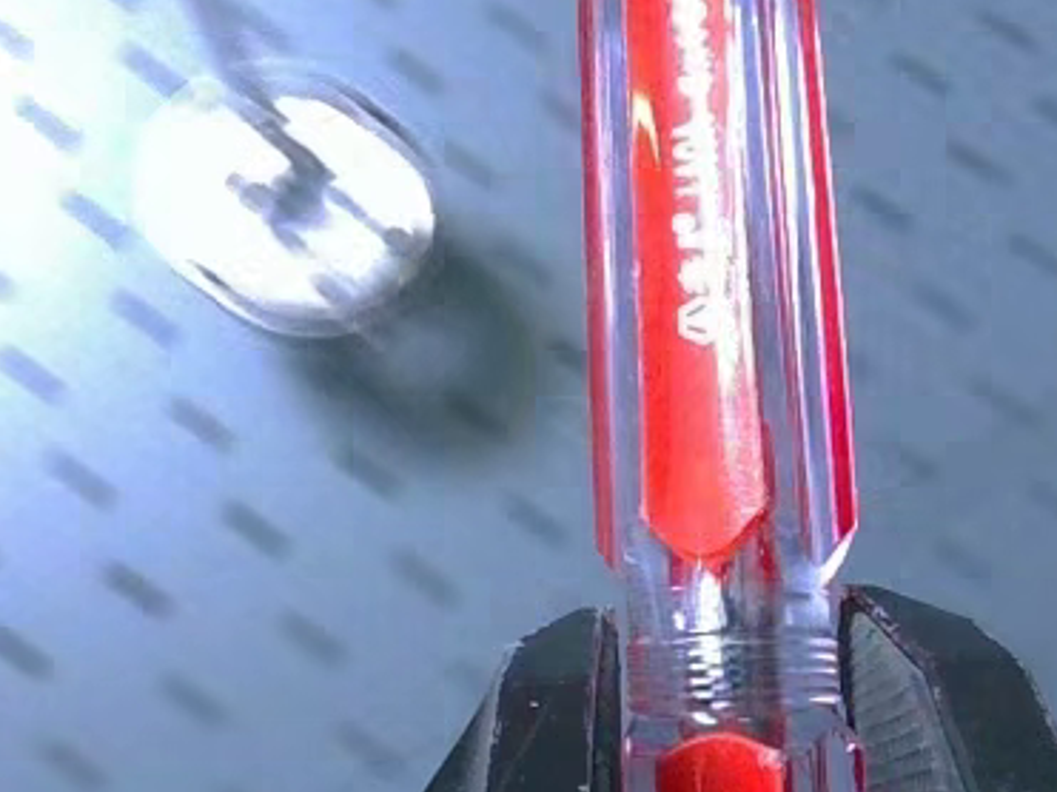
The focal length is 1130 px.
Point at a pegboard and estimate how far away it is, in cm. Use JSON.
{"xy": [123, 596], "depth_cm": 25.3}
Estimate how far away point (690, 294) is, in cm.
10.2
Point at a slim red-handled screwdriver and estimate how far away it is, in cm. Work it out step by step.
Pixel: (719, 374)
Edges: (601, 551), (846, 539)
Apparent span = sqrt((846 - 601)^2 + (551 - 539)^2) = 245 px
True span: about 2.2 cm
Depth = focal length * true span / apparent span = 1130 * 2.2 / 245 = 10.1 cm
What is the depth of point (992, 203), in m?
0.280
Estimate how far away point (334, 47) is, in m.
0.280
